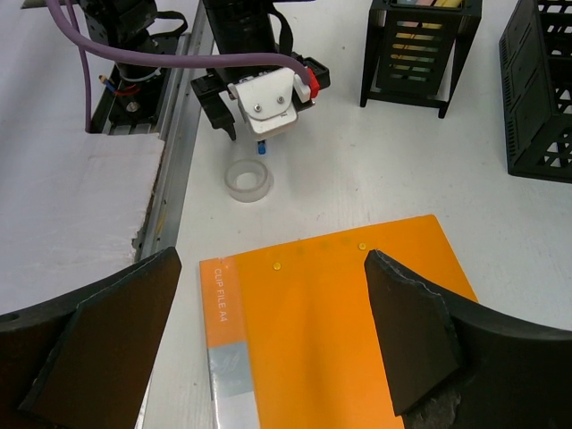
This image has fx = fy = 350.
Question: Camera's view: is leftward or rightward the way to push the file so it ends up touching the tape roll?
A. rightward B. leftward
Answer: B

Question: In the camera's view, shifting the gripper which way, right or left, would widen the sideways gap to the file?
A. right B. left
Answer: B

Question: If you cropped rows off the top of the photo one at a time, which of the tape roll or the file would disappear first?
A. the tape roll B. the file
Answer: A

